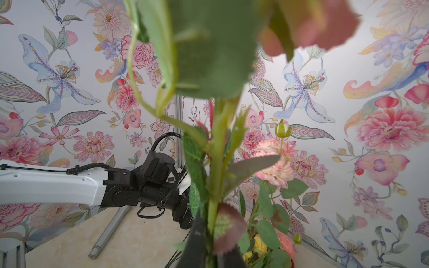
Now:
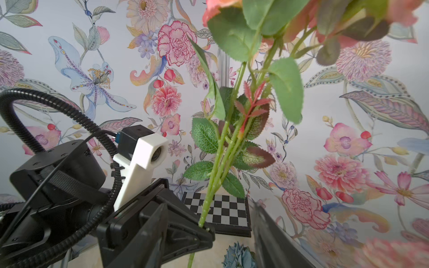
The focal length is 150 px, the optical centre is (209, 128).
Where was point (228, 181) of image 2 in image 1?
moved
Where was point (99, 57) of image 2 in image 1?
[66, 56]
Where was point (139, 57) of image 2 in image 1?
[104, 59]
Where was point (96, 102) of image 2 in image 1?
[62, 95]
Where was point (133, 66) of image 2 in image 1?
[99, 66]
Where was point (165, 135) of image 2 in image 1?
[127, 127]
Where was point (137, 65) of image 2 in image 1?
[102, 65]
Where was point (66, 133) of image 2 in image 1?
[28, 122]
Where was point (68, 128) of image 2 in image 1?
[31, 117]
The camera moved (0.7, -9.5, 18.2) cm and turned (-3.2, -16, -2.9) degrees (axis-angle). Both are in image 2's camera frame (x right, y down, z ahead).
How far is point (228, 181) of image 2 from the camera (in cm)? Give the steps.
In image 1: it moved, so can't triangulate
Depth ≈ 15.5 cm
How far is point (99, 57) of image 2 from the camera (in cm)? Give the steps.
In image 1: (66, 56)
Lens distortion: small, but non-square pixels can throw off triangulation
Depth ≈ 46.6 cm
